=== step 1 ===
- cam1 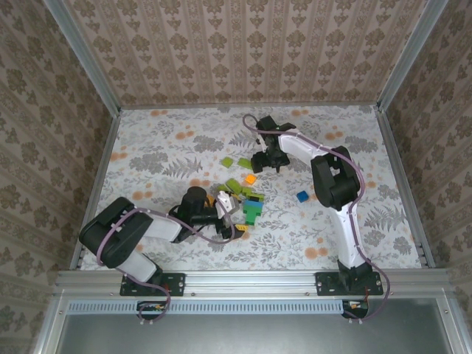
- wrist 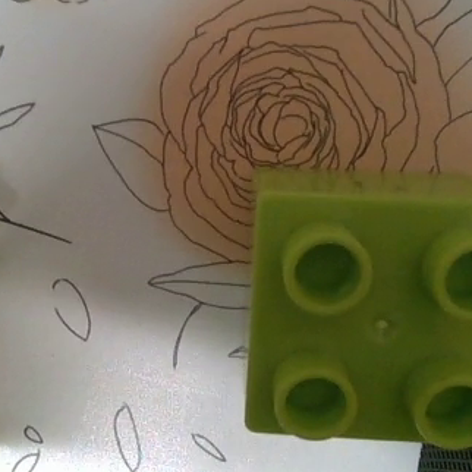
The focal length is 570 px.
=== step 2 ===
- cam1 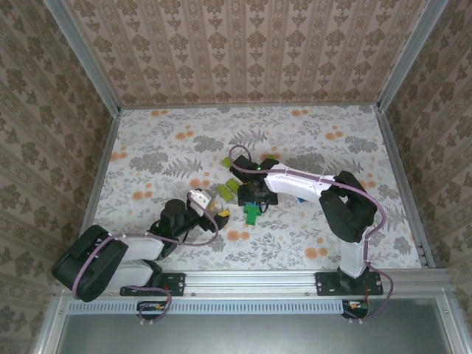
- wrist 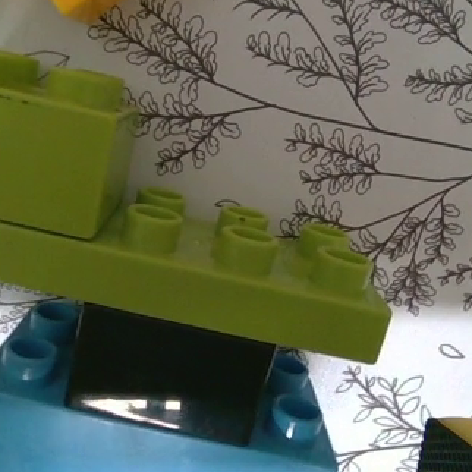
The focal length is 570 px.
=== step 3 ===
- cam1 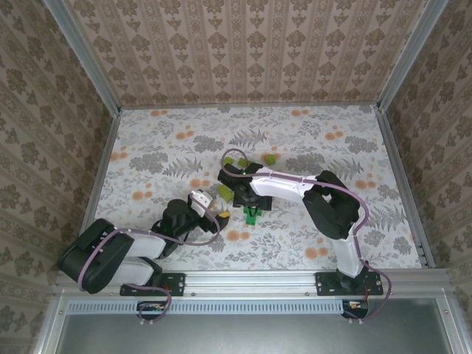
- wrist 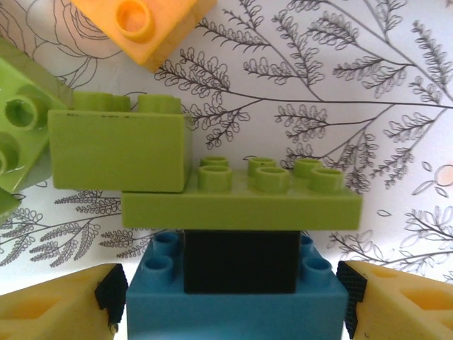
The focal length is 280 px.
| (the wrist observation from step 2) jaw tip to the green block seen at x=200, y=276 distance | 1.2 inches. |
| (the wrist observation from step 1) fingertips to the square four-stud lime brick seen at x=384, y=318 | 1.7 inches. |
